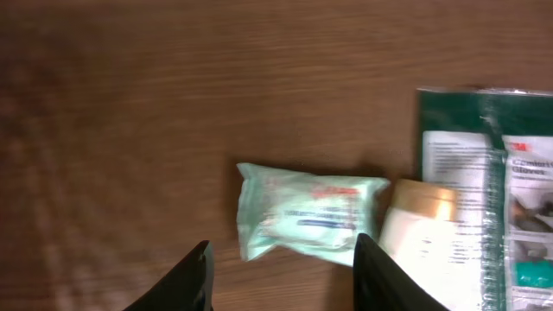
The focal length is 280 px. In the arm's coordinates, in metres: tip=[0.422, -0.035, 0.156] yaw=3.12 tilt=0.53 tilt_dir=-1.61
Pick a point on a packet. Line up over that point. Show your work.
Packet: at (306, 212)
Where the gripper would land: (274, 210)
Error right in the image ≈ 0.025 m
Error up in the image ≈ -0.001 m
Image right, in the arm's axes = (cos(yaw), sin(yaw)) = (cos(3.12), sin(3.12)) = (-1.000, 0.022)
Image up, in the arm's axes = (-sin(yaw), cos(yaw)) = (-0.022, -1.000)
Move = error right · image right + error up · image up = 0.025 · (-1.000, 0.022) + (-0.001) · (-0.022, -1.000) = (-0.025, 0.002) m
New position = tip + move = (0.422, -0.035) + (-0.025, 0.002) = (0.397, -0.033) m
Distance to move = √((-0.025)² + 0.002²) = 0.025 m
Lined up before the move (within 0.02 m)? 0.025 ≥ 0.02, so no
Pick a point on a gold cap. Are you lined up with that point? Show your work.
Gold cap: at (421, 198)
Where the gripper would land: (274, 210)
Error right in the image ≈ 0.116 m
Error up in the image ≈ 0.011 m
Image right, in the arm's axes = (cos(yaw), sin(yaw)) = (cos(3.12), sin(3.12)) = (-1.000, 0.022)
Image up, in the arm's axes = (-sin(yaw), cos(yaw)) = (-0.022, -1.000)
Move = error right · image right + error up · image up = 0.116 · (-1.000, 0.022) + 0.011 · (-0.022, -1.000) = (-0.116, -0.008) m
New position = tip + move = (0.422, -0.035) + (-0.116, -0.008) = (0.306, -0.043) m
Distance to move = √((-0.116)² + (-0.008)²) = 0.116 m
Lined up (within 0.02 m)? 0.116 ≥ 0.02, so no
